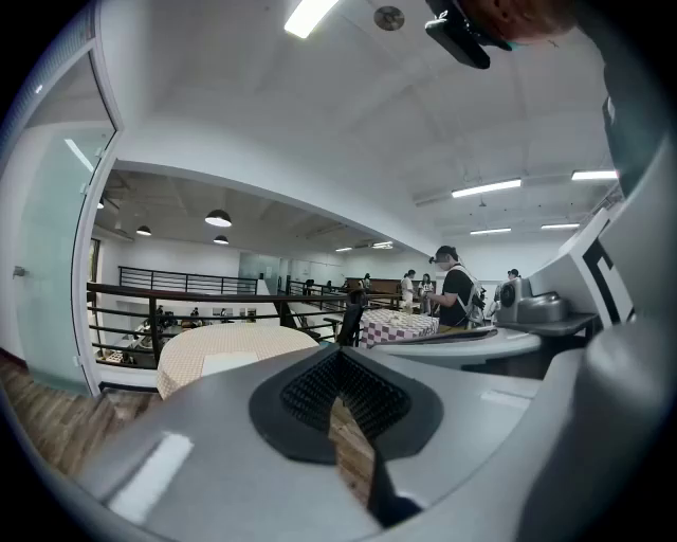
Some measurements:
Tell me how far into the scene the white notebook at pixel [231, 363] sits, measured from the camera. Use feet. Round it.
2

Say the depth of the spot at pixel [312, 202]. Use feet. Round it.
7

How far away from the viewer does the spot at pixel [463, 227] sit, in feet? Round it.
16

